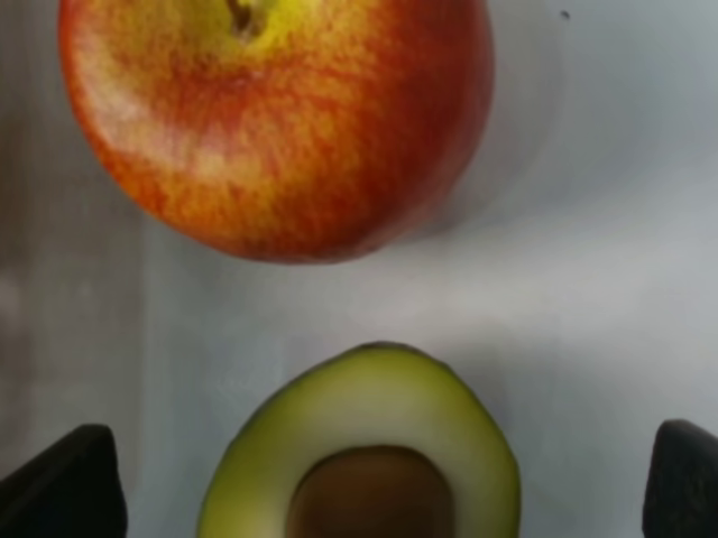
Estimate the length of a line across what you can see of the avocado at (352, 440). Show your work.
Physical span ≈ 5.3 cm
Opposite edges: (233, 440), (505, 440)
Span in pixels = 505 − 233 = 272 px
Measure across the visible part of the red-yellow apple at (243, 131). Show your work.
Physical span ≈ 7.0 cm
Opposite edges: (83, 131), (481, 131)
Span in pixels = 481 − 83 = 398 px
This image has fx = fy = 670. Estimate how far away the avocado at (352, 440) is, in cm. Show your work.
Depth = focal length × physical span / span in pixels = 670 × 5.3 / 272 = 13.1 cm
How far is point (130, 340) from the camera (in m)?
0.178
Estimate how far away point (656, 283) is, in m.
0.162
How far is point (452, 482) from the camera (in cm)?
13.1
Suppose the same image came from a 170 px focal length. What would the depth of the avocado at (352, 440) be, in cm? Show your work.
Depth = focal length × physical span / span in pixels = 170 × 5.3 / 272 = 3.3 cm
